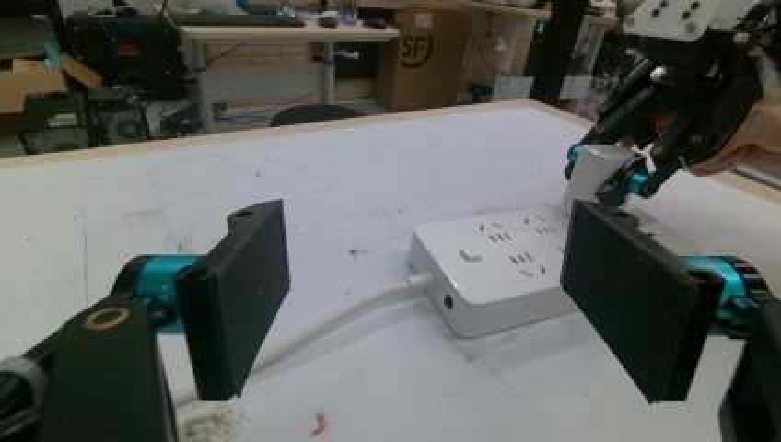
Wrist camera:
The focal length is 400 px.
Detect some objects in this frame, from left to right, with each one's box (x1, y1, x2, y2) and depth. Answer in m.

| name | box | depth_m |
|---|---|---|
| white desk | [0, 101, 781, 442] | 0.386 |
| black computer tower | [20, 92, 94, 155] | 1.239 |
| black computer tower | [66, 11, 186, 101] | 2.248 |
| black computer tower | [88, 87, 151, 145] | 1.403 |
| black keyboard | [169, 13, 306, 28] | 1.283 |
| white desk | [177, 22, 400, 133] | 1.747 |
| computer mouse | [317, 17, 339, 29] | 1.511 |
| cardboard box | [376, 6, 472, 112] | 2.657 |
| white power strip | [409, 206, 698, 337] | 0.259 |
| white desk | [460, 0, 617, 101] | 2.422 |

